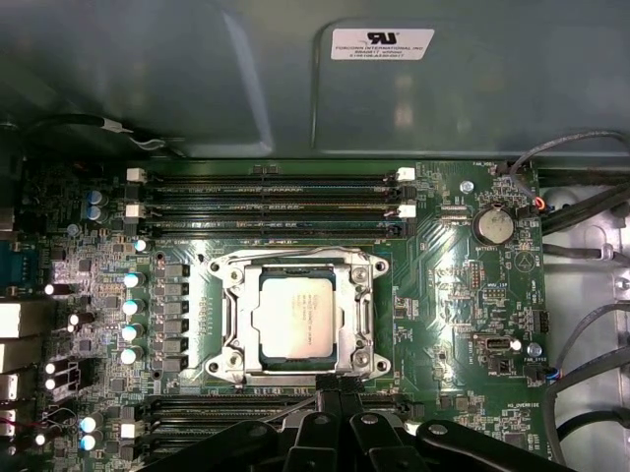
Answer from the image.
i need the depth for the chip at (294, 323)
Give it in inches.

About 8.3 inches from the camera.

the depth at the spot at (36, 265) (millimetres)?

It's roughly 220 millimetres from the lens.

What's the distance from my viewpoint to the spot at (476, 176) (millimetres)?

About 230 millimetres.

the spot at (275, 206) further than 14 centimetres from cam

Yes.

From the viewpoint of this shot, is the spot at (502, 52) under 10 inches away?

Yes.

